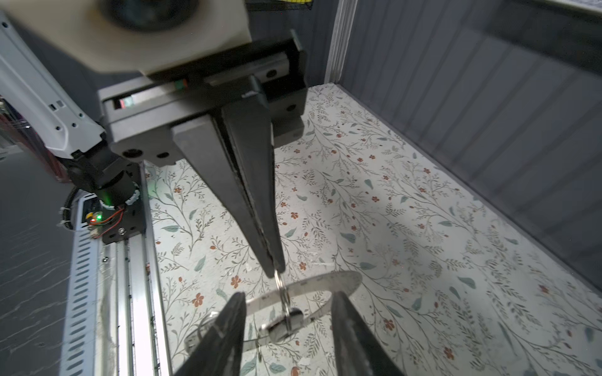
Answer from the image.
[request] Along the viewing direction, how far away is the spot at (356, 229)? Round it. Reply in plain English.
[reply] The spot at (356, 229) is at a depth of 45 cm.
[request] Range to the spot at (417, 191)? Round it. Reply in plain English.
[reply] The spot at (417, 191) sits 52 cm from the camera.
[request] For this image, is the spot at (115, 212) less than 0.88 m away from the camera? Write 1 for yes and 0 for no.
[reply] 1
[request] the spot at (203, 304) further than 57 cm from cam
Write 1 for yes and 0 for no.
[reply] 0
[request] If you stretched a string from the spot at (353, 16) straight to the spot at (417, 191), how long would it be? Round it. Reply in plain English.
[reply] The distance of the spot at (353, 16) from the spot at (417, 191) is about 61 cm.
